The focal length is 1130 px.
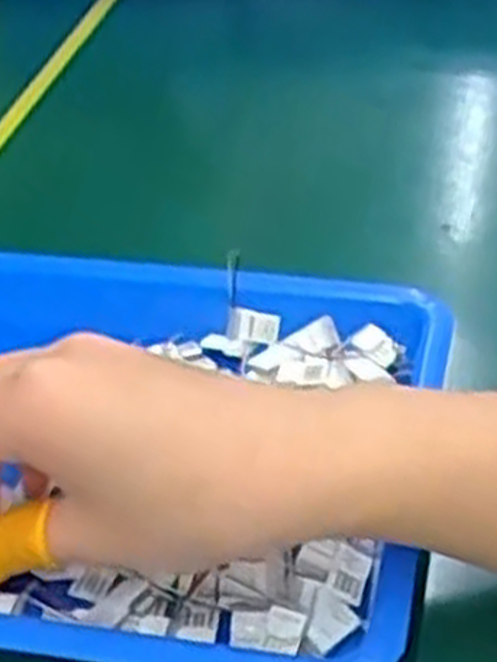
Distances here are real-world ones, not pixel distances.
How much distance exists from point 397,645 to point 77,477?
0.318 feet

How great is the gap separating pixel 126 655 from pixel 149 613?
2.8cm

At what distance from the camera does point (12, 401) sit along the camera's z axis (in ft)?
1.02

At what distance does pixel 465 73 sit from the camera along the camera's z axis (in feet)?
2.10

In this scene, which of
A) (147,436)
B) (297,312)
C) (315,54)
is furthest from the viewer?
(315,54)

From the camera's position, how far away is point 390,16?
691 mm

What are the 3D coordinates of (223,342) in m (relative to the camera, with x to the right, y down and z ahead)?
(-0.009, 0.004, 0.438)

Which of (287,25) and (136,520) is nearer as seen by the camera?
(136,520)

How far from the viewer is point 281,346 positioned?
421mm

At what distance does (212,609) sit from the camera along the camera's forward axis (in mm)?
344

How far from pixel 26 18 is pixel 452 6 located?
29.4cm

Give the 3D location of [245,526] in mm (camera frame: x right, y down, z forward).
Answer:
(-1, 52, 308)

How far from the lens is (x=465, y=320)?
532 mm

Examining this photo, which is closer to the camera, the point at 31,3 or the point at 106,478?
the point at 106,478

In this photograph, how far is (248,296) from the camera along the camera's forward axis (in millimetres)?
433

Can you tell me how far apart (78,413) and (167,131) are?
0.41 meters

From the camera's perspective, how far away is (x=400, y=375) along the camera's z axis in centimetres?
41.5

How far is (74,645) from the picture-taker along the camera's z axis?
317mm

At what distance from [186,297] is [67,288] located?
1.89 inches

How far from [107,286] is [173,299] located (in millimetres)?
26

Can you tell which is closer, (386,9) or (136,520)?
(136,520)

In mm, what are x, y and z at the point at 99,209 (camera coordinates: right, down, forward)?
(-91, -75, 701)

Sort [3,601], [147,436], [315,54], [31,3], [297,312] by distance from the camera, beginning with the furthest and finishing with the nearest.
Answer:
[31,3] → [315,54] → [297,312] → [3,601] → [147,436]
